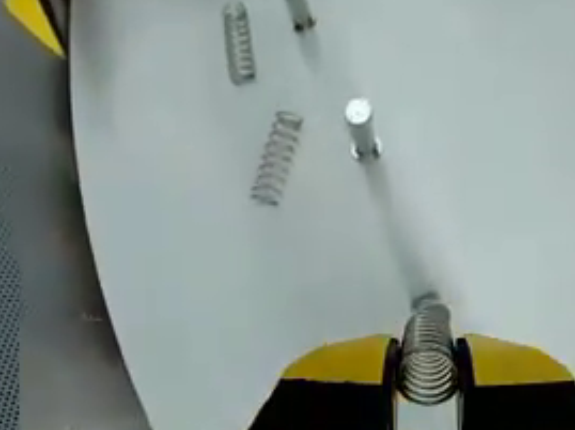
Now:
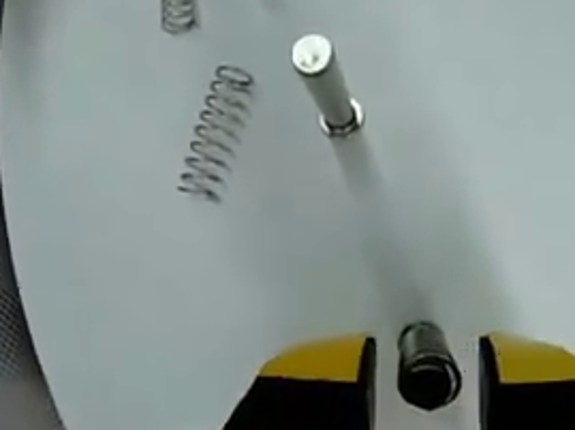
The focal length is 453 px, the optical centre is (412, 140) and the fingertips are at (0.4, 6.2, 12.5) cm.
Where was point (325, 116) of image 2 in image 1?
[356, 146]
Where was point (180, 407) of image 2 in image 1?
[243, 374]
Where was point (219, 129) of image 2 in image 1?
[279, 156]
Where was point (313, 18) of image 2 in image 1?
[347, 74]
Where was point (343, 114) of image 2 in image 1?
[368, 145]
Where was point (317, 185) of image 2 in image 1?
[350, 200]
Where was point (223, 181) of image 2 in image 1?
[282, 194]
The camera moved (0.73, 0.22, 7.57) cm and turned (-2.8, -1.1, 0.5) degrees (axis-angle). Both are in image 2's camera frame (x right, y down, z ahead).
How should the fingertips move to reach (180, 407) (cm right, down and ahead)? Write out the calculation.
Same point in image 1: (243, 374)
Lens distortion: too large to triangulate
Depth ~ 13.9 cm
Right of the camera ~ -9.2 cm
Down from the camera ~ 10.6 cm
Offset = (right, down, depth) - fingertips = (-9.2, 10.6, 13.9) - (0.4, 6.2, 12.5) = (-9.6, 4.4, 1.4) cm
Between the fingers? no
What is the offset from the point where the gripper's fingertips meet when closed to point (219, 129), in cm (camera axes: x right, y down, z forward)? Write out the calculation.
Same point in image 1: (279, 156)
Lens distortion: too large to triangulate
Depth ~ 16.9 cm
Right of the camera ~ -7.7 cm
Down from the camera ~ -0.4 cm
Offset = (right, down, depth) - fingertips = (-7.7, -0.4, 16.9) - (0.4, 6.2, 12.5) = (-8.1, -6.6, 4.4) cm
Between the fingers? no
